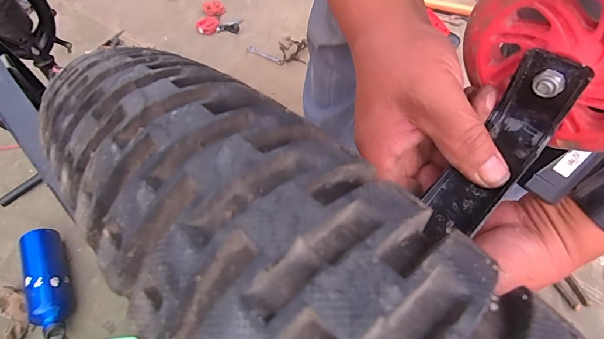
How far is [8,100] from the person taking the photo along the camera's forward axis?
28.4 cm

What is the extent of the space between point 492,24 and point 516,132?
6.3cm

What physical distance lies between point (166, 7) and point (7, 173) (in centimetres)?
85.0

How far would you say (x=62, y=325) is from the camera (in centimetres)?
66.4

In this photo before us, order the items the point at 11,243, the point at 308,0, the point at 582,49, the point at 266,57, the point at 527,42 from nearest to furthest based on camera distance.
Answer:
the point at 582,49 < the point at 527,42 < the point at 11,243 < the point at 266,57 < the point at 308,0

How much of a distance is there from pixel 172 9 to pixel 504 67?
4.870 feet

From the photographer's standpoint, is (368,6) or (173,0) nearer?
(368,6)

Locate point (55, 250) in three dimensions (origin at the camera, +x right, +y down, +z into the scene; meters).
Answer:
(-0.509, 0.168, 0.747)

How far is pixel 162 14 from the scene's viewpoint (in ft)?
4.615

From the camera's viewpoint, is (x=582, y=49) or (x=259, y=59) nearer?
(x=582, y=49)

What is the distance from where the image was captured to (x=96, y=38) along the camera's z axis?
135.3cm

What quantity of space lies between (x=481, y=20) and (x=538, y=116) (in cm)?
6.2

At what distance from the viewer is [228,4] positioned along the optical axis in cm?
136.7

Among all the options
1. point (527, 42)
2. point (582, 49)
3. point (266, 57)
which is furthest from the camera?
point (266, 57)

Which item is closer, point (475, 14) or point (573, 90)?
point (573, 90)

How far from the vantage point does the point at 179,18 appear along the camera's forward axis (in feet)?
4.502

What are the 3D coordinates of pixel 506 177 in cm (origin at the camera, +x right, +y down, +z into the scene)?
(10.9, 0.4, 18.2)

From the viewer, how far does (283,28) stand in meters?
1.235

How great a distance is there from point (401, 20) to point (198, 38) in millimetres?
1201

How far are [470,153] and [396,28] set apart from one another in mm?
83

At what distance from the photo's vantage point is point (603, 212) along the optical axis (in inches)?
9.17

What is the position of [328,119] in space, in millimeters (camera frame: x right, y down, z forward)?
(54, -99, 693)

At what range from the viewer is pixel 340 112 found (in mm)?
679
